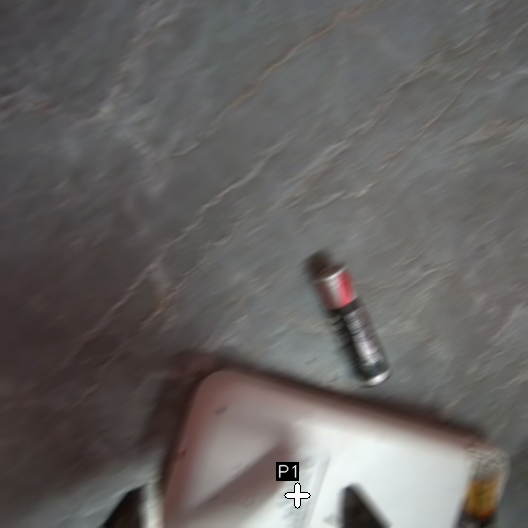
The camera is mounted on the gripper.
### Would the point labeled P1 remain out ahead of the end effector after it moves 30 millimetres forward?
nope

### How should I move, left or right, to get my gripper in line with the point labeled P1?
right

